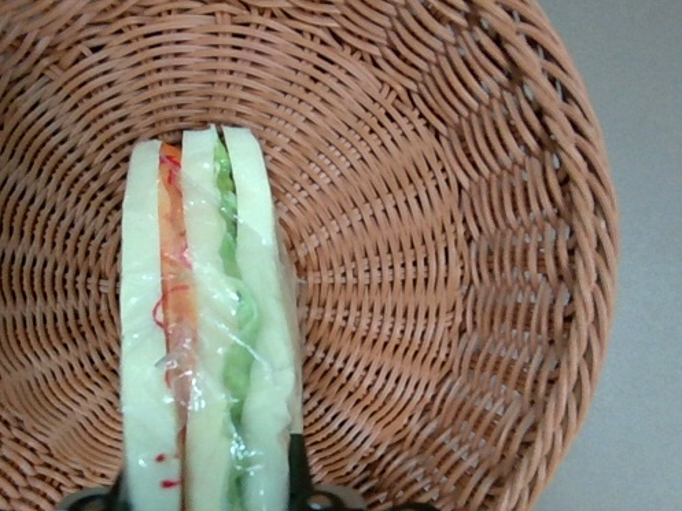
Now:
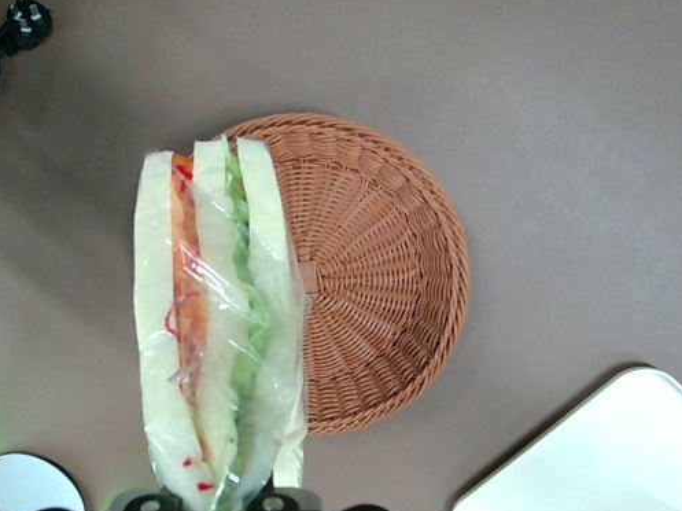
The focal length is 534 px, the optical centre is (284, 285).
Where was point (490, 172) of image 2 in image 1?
[650, 138]
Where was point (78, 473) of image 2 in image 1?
out of view
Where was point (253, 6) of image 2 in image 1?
out of view
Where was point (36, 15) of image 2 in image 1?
out of view
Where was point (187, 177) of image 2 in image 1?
moved
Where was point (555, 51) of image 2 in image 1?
out of view
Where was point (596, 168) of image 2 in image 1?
out of view
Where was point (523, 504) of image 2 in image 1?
out of view
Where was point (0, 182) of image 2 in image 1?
out of view
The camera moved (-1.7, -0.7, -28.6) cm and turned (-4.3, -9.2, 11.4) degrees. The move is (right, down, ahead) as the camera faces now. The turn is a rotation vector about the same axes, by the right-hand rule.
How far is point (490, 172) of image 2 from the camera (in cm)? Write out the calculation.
Same point in image 1: (650, 138)
Lens distortion: small
With the camera's turn undone = (650, 138) rotated by (4.3, 9.2, -11.4) degrees = (758, -21)
Parallax in x = 758 - 490 = 268 px
Pixels from centre = 758 - 284 = 474 px
Depth = (focal length · move right - pixels from centre · move ahead) / parallax = (534 · (-1.7) - 474 · (-28.6)) / 268 = (-907.8 - (-13556.4)) / 268 = 12648.6 / 268 = 47.2 cm
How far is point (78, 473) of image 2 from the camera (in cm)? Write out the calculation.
Same point in image 1: out of view, so can't triangulate
Depth by eye ≈ 64.1 cm
